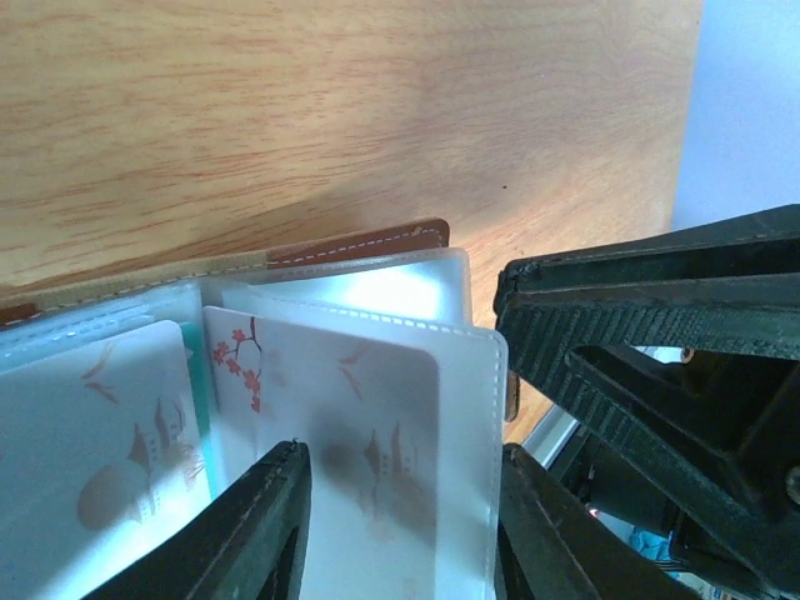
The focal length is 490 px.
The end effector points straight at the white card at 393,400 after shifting 1 mm left and 22 mm up.
